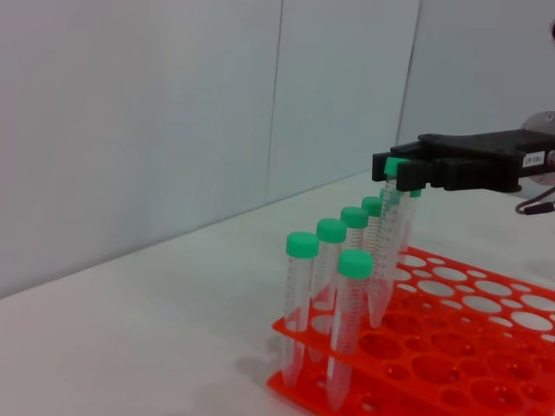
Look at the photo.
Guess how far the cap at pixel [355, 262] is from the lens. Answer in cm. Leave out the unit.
30.5

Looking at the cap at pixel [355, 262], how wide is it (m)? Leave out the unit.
0.019

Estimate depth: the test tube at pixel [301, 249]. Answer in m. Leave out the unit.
0.325

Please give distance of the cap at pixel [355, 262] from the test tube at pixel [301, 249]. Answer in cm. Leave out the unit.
3.7

